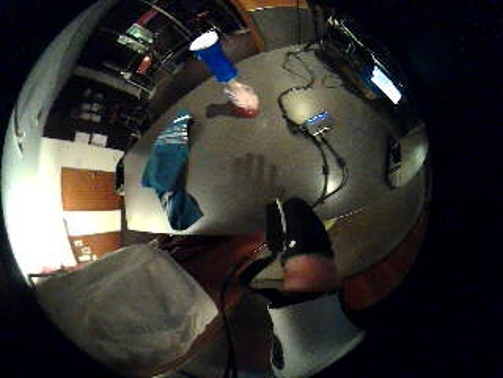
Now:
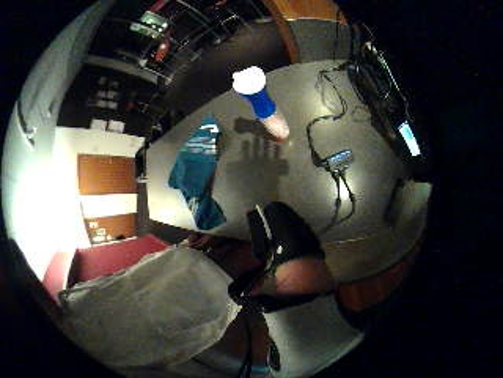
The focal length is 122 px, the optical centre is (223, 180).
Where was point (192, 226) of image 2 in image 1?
[167, 226]
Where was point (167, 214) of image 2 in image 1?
[141, 219]
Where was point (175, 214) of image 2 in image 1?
[149, 217]
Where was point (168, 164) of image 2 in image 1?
[142, 163]
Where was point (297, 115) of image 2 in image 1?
[268, 92]
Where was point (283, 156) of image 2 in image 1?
[258, 131]
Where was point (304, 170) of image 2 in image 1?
[281, 142]
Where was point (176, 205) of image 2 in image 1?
[150, 206]
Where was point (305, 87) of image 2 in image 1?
[274, 68]
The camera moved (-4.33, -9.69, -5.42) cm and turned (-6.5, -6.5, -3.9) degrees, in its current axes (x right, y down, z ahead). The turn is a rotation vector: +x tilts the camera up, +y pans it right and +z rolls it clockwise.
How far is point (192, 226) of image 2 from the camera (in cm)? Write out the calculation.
Same point in image 1: (167, 226)
Lens distortion: too large to triangulate
Estimated depth: about 61.8 cm
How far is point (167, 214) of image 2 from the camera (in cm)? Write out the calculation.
Same point in image 1: (141, 219)
Lens distortion: too large to triangulate
Estimated depth: about 76.6 cm
